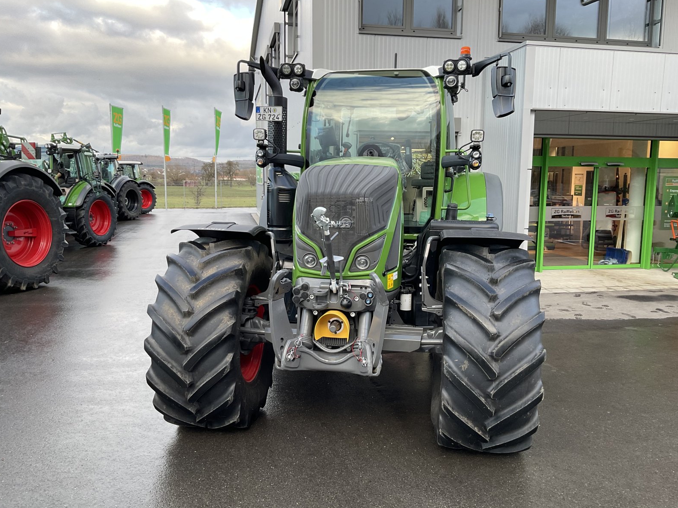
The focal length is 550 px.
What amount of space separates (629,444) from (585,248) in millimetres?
7508

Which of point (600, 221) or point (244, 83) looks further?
point (600, 221)

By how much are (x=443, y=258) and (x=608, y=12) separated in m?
8.87

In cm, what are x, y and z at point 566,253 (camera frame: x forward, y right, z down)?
(1015, 420, -1)

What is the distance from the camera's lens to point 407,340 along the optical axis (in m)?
3.29

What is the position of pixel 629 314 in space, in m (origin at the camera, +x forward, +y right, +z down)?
(6.87, 3.64, 0.75)

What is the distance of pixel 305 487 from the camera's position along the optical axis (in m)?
2.87

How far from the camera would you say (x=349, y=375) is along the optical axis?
451 cm

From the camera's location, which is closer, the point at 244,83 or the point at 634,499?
the point at 634,499

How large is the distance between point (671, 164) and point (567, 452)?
9020mm

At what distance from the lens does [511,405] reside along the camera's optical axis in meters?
2.96

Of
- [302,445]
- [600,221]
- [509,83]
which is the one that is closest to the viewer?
[302,445]

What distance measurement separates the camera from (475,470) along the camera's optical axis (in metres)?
3.03

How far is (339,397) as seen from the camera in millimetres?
4061

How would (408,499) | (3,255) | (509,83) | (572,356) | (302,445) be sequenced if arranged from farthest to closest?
(3,255)
(572,356)
(509,83)
(302,445)
(408,499)

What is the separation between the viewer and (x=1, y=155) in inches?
368

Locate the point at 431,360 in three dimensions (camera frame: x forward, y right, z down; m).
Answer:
(4.89, 0.83, 0.95)

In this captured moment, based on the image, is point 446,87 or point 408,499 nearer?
point 408,499

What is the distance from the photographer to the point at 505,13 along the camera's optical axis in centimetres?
965

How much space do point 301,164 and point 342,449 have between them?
87.4 inches

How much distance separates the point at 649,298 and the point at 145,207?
2020 cm

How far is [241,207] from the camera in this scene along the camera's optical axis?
2994 cm

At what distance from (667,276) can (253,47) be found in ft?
74.7
